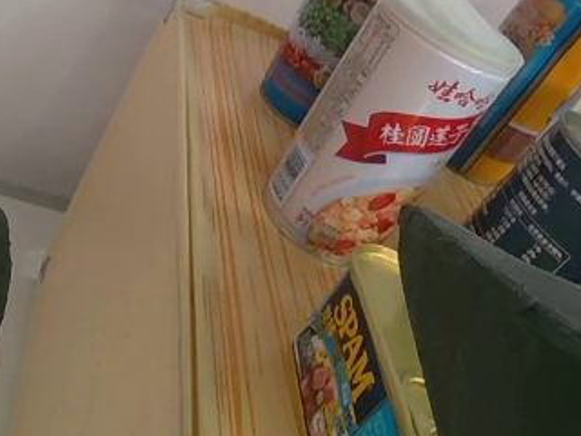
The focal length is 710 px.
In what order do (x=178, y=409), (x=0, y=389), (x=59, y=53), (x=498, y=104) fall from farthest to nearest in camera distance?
1. (x=59, y=53)
2. (x=0, y=389)
3. (x=498, y=104)
4. (x=178, y=409)

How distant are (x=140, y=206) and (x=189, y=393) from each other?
0.481ft

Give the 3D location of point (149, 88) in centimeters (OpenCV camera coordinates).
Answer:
(-9.0, -8.3, 43.8)

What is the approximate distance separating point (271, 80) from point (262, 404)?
9.23 inches

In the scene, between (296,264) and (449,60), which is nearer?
(449,60)

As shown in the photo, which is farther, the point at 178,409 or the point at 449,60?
the point at 449,60

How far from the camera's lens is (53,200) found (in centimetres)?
70.6

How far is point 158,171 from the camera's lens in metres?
0.35

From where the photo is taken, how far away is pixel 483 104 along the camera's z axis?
0.30m

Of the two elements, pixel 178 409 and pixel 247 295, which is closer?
pixel 178 409

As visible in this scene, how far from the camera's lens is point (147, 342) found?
0.28 m

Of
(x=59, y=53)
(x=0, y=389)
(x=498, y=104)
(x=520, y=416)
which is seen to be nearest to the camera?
(x=520, y=416)

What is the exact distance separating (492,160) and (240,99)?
178 millimetres

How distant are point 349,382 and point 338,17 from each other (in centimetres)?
22.5

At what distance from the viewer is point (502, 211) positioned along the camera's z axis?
30.9 cm

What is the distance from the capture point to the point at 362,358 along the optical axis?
23.2 centimetres

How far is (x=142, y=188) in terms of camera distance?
367mm

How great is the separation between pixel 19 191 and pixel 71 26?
0.630ft

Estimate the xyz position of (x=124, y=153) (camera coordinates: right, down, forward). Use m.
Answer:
(-0.107, -0.041, 0.444)

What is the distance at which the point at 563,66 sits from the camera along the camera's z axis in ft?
1.43

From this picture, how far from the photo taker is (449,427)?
12.8cm

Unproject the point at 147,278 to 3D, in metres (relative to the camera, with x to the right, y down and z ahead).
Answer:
(-0.062, 0.026, 0.305)

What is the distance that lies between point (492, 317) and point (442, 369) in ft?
0.09
